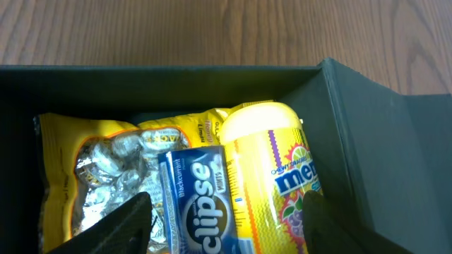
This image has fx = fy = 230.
<question>In a frame centered on the blue Eclipse pack with image x pointing right, is the x coordinate of the packet located at (x=99, y=163) positive or negative?</question>
<answer>negative</answer>
<question>In top-left-origin pixel coordinates, is the y of the packet located at (x=99, y=163) minus the y of the blue Eclipse pack positive or negative?</question>
<answer>negative</answer>
<question>Starting your eye at the packet located at (x=99, y=163) in the image and moving it to the blue Eclipse pack, does your gaze move right or left?</question>
<answer>right</answer>
<question>If a scanner read this picture from top to bottom, which of the blue Eclipse pack or the packet located at (x=99, y=163) would get scanned first?</question>
<answer>the packet</answer>
